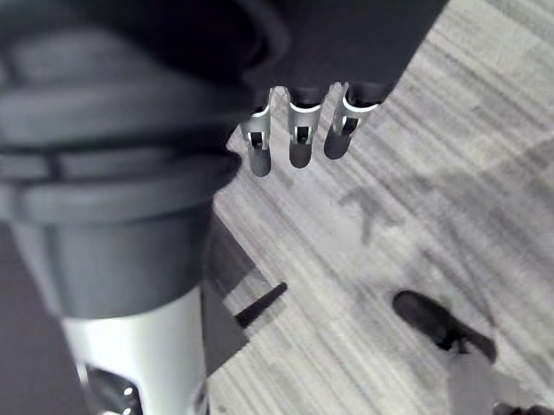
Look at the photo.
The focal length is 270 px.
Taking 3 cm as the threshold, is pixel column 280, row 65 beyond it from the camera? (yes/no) yes
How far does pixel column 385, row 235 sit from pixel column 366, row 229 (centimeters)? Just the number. 4.4
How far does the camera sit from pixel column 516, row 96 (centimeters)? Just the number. 50.1
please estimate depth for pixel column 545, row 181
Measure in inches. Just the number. 19.1
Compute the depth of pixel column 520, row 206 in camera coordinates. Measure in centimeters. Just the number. 50.2
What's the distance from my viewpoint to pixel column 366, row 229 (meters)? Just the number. 0.629
